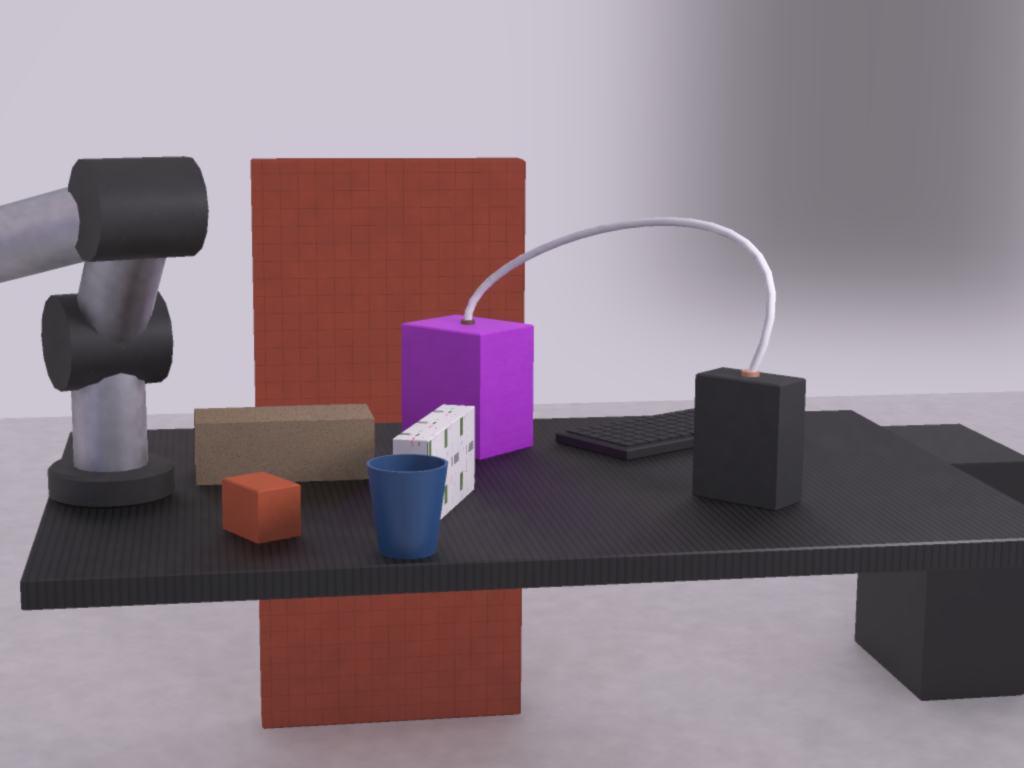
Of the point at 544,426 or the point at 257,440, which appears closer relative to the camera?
the point at 257,440

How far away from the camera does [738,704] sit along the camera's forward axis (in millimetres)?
3571

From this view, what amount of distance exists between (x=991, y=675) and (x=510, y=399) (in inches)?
72.13

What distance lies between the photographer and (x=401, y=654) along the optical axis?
11.286 feet

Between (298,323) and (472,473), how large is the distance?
1.36 m

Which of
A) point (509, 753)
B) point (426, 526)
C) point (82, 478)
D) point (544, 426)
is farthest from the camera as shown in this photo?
point (509, 753)

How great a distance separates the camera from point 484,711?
3.49 m

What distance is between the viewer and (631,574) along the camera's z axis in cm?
174.7

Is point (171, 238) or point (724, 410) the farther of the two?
point (724, 410)

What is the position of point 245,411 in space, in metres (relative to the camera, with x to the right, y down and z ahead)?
(-0.309, 0.032, 2.058)

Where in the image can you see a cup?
(407, 503)

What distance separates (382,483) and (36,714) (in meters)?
2.04

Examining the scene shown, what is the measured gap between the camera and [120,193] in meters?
1.75

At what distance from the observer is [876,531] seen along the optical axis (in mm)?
1836

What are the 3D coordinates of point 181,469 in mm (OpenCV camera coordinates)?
(-388, 100, 2084)

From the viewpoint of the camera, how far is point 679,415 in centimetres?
233.2

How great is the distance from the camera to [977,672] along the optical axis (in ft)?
11.82

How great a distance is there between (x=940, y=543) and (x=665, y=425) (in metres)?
0.54
